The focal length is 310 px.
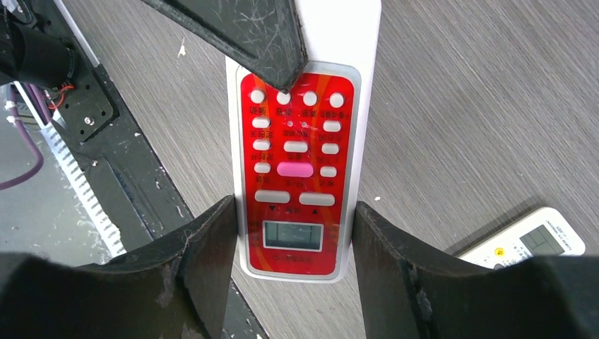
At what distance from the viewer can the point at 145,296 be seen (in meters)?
0.06

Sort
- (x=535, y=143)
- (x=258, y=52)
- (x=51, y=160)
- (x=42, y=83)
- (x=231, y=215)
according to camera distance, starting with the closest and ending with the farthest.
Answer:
(x=258, y=52), (x=231, y=215), (x=535, y=143), (x=42, y=83), (x=51, y=160)

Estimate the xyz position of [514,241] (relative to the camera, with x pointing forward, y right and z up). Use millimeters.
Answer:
(266, 188, -62)

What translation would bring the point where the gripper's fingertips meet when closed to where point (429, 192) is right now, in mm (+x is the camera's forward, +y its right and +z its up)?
(152, 129, -5)

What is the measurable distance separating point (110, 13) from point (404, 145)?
38.4 centimetres

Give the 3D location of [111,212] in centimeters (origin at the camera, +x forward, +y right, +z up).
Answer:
(38.4, -24.0, -5.3)

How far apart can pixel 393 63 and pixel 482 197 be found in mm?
155

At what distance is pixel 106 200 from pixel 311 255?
353 millimetres

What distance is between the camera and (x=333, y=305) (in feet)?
1.08

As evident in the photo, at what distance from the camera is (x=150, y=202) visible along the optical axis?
373 millimetres

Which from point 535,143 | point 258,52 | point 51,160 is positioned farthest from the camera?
point 51,160

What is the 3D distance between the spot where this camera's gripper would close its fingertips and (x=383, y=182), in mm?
183

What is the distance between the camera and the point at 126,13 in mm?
368

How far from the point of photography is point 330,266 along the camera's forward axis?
0.14 metres

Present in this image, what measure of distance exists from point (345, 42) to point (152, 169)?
13.16 inches

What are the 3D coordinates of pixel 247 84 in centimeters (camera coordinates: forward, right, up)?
(10.9, -1.9, 3.1)

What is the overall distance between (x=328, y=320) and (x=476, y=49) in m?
0.31

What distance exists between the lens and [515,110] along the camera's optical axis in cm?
28.0

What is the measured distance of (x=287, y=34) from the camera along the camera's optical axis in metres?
0.10

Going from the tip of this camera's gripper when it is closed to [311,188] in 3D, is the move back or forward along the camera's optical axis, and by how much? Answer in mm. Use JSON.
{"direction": "back", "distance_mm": 26}

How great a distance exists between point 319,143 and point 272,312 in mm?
289

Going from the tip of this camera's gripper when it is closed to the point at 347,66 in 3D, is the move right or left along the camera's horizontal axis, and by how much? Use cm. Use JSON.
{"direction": "right", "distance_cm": 1.9}

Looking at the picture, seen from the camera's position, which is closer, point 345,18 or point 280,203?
point 345,18

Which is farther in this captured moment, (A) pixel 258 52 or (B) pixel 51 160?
(B) pixel 51 160

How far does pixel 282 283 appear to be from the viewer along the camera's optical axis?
341mm

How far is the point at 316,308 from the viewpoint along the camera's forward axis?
33.4cm

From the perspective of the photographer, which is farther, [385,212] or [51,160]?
[51,160]
